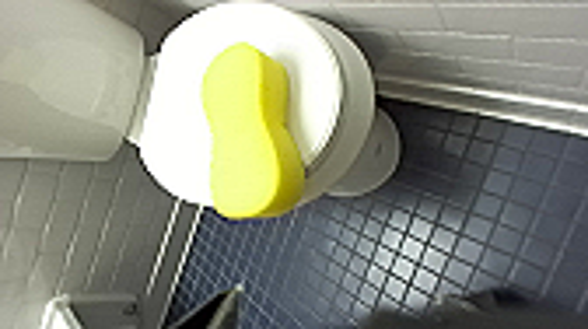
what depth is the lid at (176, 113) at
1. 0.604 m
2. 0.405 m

1.

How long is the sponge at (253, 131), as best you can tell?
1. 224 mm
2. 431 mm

1.

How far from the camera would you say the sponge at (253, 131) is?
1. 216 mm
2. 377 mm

2.

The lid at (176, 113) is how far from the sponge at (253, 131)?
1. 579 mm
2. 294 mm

2.

